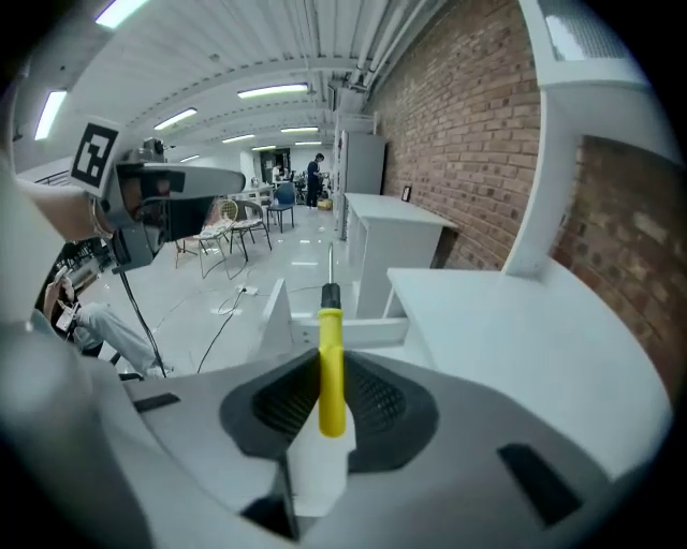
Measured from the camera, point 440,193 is 3.2ft away.
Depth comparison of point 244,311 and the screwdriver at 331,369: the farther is point 244,311.
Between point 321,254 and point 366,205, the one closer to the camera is point 366,205.
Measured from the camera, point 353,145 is 5.7ft away.
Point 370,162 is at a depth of 6.1ft.
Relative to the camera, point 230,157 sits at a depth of 12.6ft.
